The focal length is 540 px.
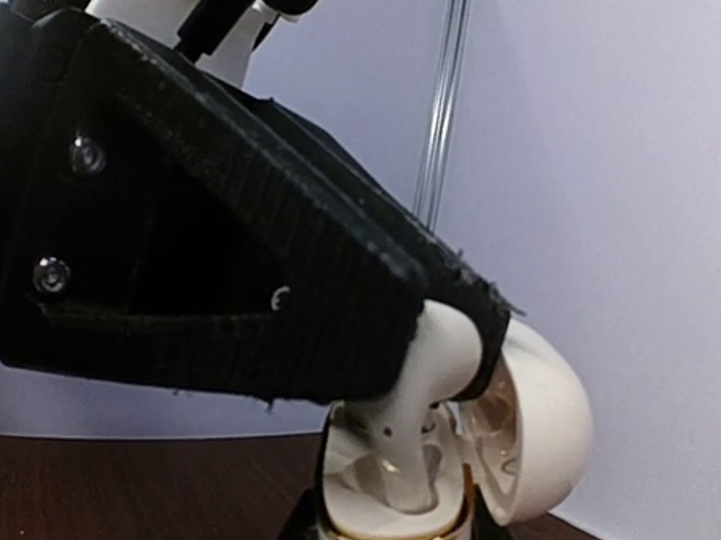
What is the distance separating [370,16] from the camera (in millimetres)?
813

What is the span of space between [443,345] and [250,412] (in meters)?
0.778

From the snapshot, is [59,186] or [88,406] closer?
[59,186]

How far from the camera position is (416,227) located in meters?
0.082

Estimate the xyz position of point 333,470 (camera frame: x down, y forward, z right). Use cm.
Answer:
(2.8, 7.2, -0.4)

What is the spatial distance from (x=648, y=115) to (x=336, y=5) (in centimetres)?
49.4

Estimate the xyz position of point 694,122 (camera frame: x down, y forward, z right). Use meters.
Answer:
(-0.174, 0.556, 0.407)

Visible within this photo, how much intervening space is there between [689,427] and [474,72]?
658 millimetres

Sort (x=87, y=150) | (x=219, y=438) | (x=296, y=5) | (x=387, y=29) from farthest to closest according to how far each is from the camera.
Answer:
(x=387, y=29)
(x=219, y=438)
(x=296, y=5)
(x=87, y=150)

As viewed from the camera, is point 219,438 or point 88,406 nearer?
point 88,406

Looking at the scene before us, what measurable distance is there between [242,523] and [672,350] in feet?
1.709

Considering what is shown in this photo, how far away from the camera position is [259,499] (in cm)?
58.5

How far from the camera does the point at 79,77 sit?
0.260 ft

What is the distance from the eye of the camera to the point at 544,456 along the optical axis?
0.208 feet

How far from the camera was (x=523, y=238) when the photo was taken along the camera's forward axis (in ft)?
2.522

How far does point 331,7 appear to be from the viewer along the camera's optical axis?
30.48 inches

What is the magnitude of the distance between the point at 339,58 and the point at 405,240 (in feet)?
2.587

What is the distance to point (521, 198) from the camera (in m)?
0.775

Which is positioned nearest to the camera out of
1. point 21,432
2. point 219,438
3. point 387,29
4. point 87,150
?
point 87,150

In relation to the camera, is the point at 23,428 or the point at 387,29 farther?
the point at 387,29

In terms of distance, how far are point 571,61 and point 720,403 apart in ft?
1.686

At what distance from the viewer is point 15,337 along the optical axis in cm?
8.0

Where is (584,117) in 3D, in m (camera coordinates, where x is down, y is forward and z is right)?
(-0.210, 0.692, 0.313)
